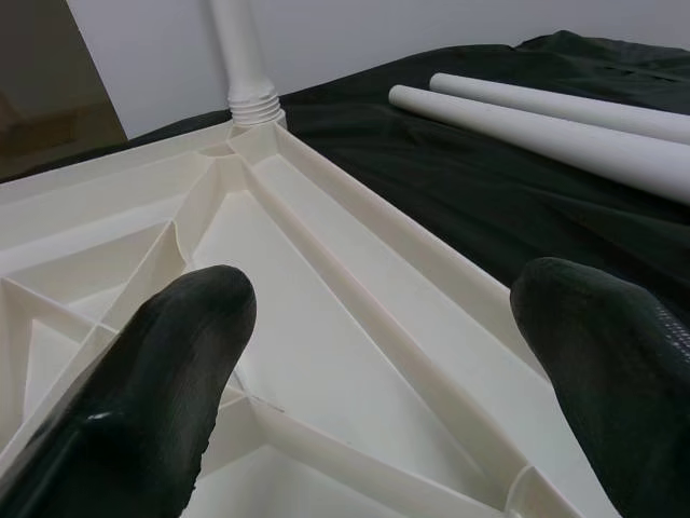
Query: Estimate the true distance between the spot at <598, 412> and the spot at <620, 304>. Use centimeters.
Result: 1.8 centimeters.
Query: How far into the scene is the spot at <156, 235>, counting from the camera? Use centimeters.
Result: 29.2 centimeters.
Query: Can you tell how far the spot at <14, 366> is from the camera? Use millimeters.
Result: 219 millimeters.
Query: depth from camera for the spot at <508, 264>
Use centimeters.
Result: 26.1 centimeters.
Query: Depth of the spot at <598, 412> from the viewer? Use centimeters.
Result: 7.2 centimeters.
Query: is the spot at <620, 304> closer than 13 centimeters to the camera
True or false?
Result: True.
